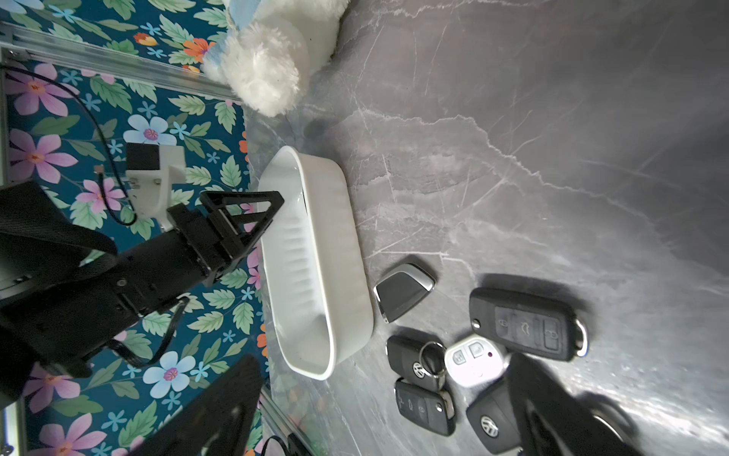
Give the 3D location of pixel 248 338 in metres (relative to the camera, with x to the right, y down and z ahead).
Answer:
(-0.332, 0.288, 0.683)

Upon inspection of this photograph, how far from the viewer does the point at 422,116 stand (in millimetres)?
225

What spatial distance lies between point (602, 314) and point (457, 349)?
0.323 feet

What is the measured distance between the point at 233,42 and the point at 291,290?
11.06 inches

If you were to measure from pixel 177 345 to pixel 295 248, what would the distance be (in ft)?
1.51

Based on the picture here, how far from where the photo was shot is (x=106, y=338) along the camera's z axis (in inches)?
7.54

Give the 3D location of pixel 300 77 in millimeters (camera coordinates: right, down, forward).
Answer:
(-64, -120, 225)

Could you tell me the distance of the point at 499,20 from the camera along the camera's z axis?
17.3 cm

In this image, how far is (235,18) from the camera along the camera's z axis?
289 millimetres

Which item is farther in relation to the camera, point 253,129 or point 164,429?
point 253,129

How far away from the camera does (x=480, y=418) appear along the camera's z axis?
19.0 centimetres

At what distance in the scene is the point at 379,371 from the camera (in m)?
0.29

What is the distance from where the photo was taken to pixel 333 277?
10.09 inches

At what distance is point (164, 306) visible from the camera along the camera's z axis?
0.712 feet

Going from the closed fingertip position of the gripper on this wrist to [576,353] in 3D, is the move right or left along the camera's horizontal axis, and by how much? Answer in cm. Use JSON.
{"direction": "right", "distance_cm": 11.6}

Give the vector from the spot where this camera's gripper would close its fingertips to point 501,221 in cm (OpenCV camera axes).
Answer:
(9.1, -5.2, 8.6)

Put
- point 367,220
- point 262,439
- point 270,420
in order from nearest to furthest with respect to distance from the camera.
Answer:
point 367,220, point 270,420, point 262,439

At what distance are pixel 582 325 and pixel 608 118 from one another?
0.11 m

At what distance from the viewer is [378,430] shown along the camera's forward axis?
30.2cm

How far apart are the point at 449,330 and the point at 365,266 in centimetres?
11.4

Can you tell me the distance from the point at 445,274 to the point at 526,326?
7.0 centimetres

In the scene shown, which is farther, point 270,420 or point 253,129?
point 270,420

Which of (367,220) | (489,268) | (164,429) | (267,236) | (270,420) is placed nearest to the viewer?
(164,429)

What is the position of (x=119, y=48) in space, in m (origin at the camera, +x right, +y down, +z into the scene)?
(-0.508, -0.325, 0.509)

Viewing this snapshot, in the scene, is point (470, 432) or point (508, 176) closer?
point (508, 176)

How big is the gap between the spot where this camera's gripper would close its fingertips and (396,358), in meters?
0.17

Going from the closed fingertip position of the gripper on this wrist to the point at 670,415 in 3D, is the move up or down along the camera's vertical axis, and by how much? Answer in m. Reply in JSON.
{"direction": "down", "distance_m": 0.039}
